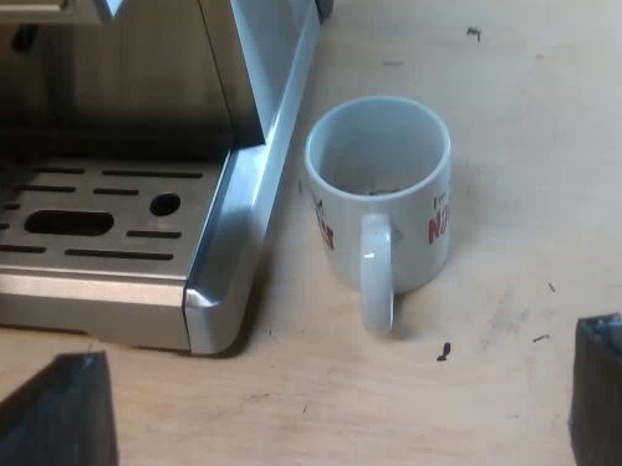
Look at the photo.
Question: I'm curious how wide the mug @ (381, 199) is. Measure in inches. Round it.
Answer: About 3 inches.

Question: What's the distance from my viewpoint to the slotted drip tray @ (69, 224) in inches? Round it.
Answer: About 19 inches.

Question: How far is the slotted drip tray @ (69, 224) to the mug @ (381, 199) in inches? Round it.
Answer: About 8 inches.

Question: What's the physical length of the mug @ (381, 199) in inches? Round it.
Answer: About 5 inches.

